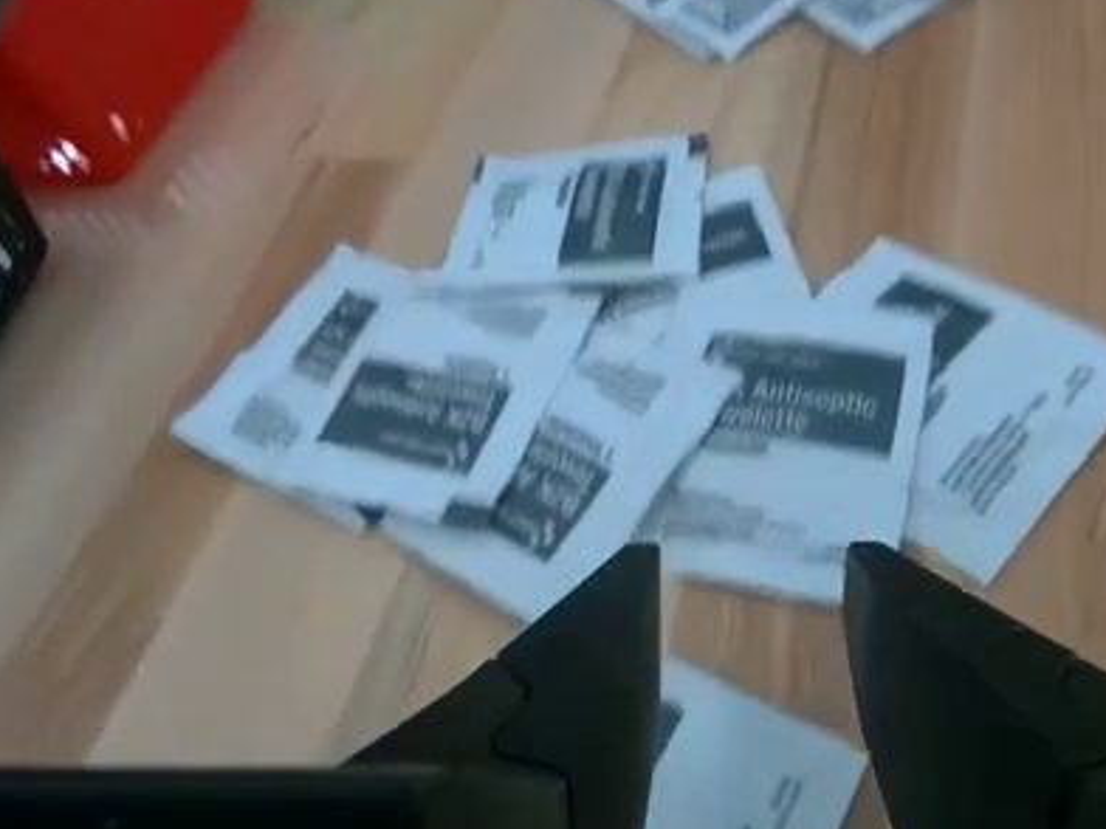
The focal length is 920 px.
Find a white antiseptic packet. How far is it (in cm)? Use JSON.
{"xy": [576, 215], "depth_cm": 18.9}
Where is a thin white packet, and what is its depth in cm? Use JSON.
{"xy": [791, 489], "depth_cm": 14.5}
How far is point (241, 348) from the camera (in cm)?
19.1
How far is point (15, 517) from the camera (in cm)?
17.7
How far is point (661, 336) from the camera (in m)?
0.17
